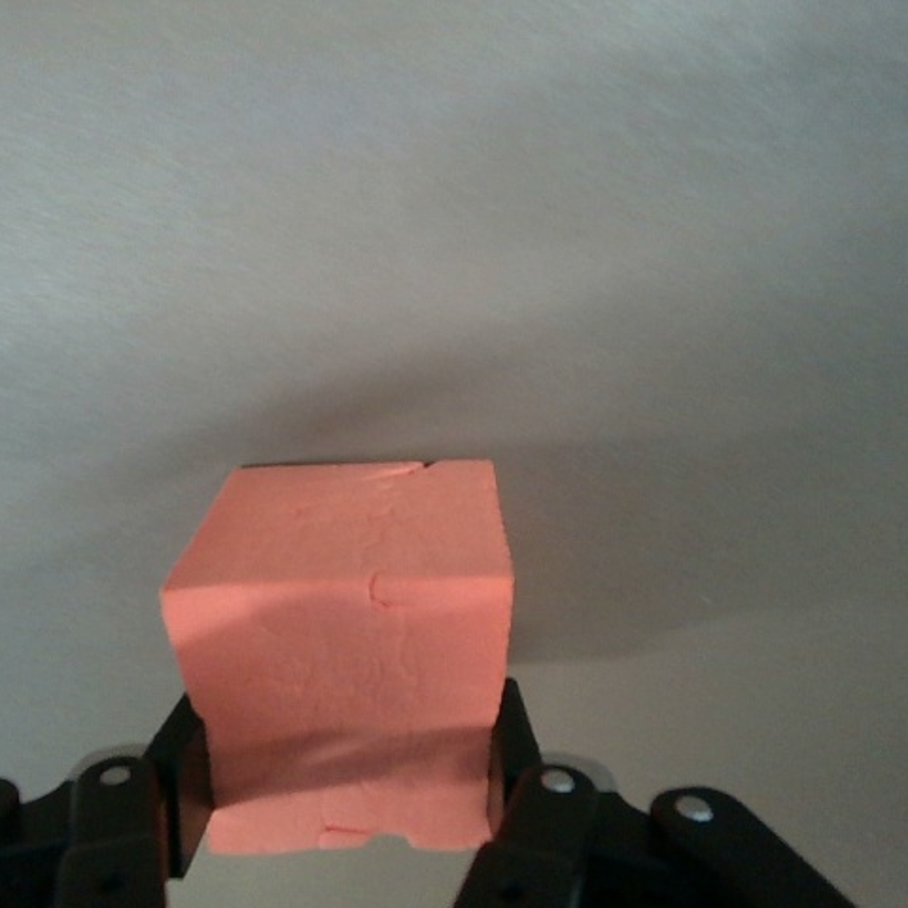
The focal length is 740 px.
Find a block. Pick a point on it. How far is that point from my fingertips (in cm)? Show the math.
Where the fingertips would meet: pixel (355, 739), depth: about 16.4 cm
Block: pixel (339, 596), depth: about 12.7 cm
Ahead = object depth - fingertip depth = 12.7 - 16.4 = -3.7 cm
Right of the fingertips: about 0.0 cm
Down from the fingertips: about -3.9 cm
Straight-line distance = sqrt(ahead^2 + right^2 + down^2) = sqrt((-3.7)^2 + 0.0^2 + (-3.9)^2) = 5.4 cm
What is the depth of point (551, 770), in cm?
11.6
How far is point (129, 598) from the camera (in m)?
0.19
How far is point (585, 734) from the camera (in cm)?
19.9
